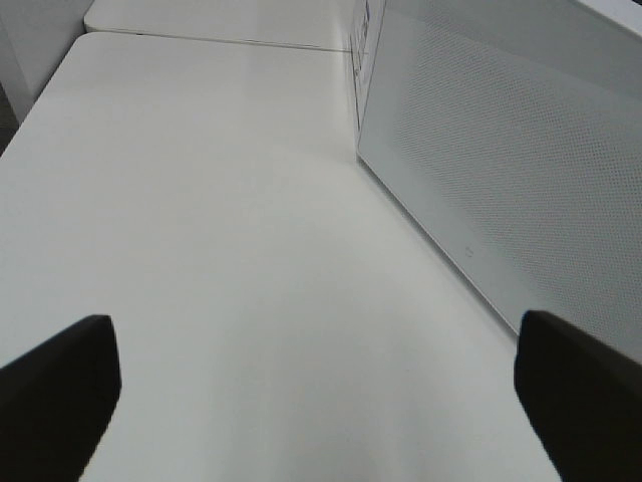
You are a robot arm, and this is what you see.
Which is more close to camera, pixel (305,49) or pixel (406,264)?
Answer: pixel (406,264)
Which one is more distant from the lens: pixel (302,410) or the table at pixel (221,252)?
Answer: the table at pixel (221,252)
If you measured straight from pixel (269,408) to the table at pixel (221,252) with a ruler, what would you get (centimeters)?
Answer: 14.5 cm
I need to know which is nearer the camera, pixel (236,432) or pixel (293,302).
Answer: pixel (236,432)
